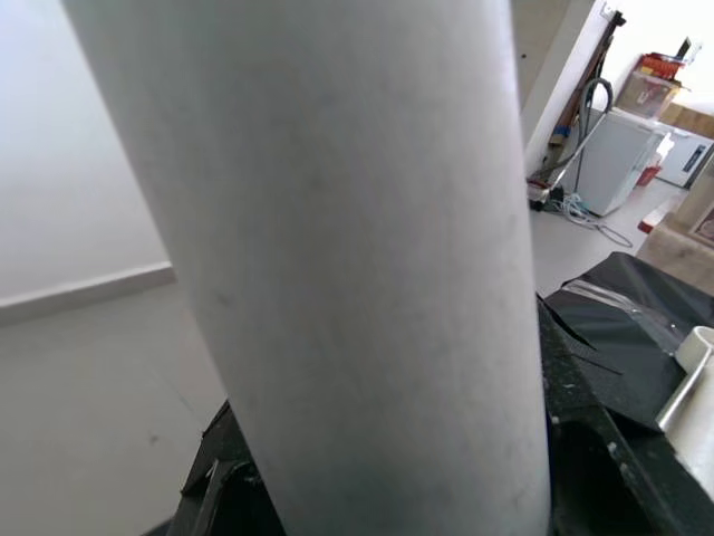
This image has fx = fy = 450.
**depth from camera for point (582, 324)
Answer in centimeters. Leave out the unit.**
49.8

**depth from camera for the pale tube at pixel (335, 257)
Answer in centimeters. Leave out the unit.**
5.0

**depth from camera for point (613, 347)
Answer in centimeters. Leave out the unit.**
47.3

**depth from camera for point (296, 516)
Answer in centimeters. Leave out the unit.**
6.2

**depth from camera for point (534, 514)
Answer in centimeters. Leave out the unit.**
6.2

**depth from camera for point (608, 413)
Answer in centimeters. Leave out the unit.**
6.1

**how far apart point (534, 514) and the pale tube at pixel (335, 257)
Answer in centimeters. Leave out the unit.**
4.6

